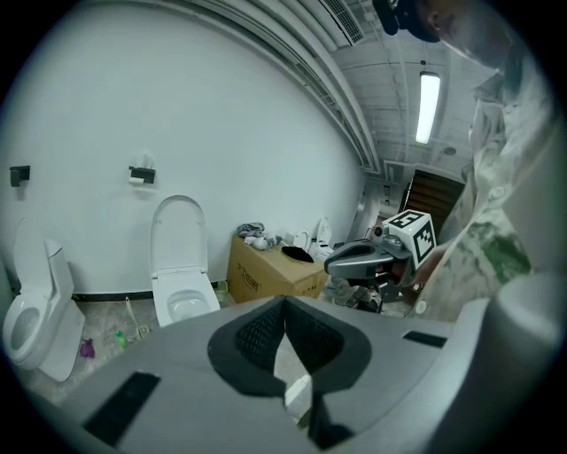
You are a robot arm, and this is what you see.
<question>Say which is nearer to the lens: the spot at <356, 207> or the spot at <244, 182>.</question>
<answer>The spot at <244, 182></answer>
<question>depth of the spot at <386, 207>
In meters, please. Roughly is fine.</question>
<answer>4.0 m</answer>
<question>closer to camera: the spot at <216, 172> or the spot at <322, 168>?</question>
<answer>The spot at <216, 172></answer>
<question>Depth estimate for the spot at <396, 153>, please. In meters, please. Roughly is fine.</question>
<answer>2.2 m</answer>
